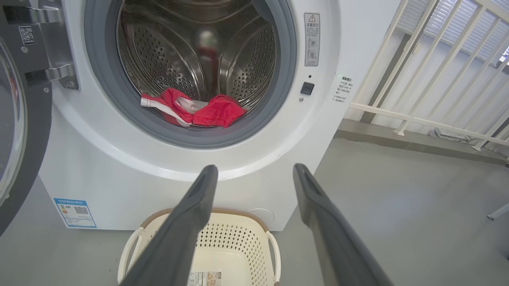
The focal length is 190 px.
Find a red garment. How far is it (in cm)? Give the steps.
Pixel: (223, 110)
Endpoints: (204, 125), (235, 100)
Span in the image = sqrt((235 - 204)^2 + (125 - 100)^2) = 40 px
Actual span: about 9.1 cm
Distance = focal length * actual span / span in the image = 190 * 9.1 / 40 = 43.2 cm
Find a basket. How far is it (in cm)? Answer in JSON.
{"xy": [232, 250], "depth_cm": 52.1}
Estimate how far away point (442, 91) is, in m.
1.372
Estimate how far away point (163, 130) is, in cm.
37.3
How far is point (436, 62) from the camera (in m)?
1.265
